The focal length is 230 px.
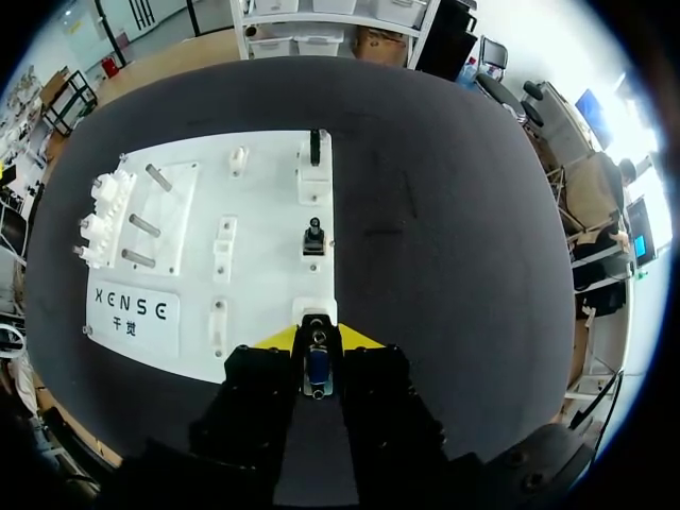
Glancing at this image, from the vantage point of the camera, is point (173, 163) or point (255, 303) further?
point (173, 163)

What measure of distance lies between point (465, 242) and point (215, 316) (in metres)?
0.26

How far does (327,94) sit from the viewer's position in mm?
257

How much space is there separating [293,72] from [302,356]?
37.0 cm

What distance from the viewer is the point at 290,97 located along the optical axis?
25.0 centimetres

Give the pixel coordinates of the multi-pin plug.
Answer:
(315,368)

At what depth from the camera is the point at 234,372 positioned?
0.07 meters

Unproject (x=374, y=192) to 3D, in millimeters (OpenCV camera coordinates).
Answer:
(47, -56, 217)

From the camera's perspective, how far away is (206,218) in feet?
0.61

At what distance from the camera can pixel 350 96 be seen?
259 mm

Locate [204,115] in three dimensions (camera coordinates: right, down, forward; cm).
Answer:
(-16.7, -18.2, 23.3)

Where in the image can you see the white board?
(266, 211)

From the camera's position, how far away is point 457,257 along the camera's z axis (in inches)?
8.15

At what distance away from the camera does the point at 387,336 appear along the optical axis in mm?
181

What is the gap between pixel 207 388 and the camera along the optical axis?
15.1 cm

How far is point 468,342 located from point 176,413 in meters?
0.30

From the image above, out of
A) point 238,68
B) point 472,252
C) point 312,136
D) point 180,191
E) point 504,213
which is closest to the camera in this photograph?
point 312,136

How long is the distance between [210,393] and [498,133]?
0.56 meters
